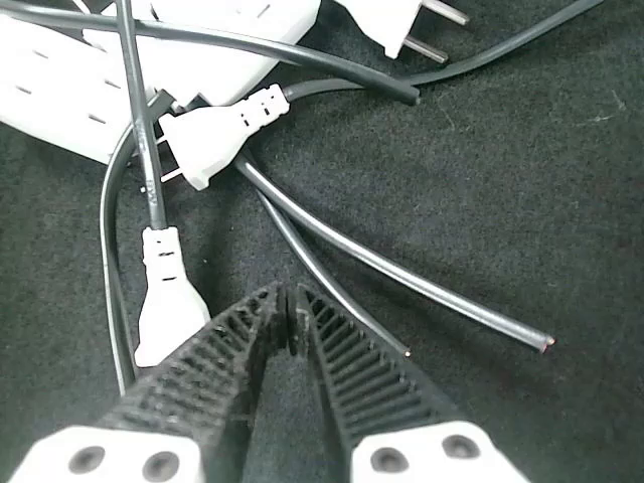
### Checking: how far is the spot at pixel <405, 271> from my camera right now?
roughly 0.133 m

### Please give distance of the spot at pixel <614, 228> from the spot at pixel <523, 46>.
roughly 0.063 m

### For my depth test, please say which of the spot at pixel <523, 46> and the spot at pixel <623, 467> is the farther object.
the spot at pixel <523, 46>

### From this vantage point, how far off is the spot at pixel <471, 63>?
roughly 0.146 m

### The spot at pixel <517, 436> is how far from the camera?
roughly 0.130 m

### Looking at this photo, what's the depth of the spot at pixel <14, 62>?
roughly 0.133 m

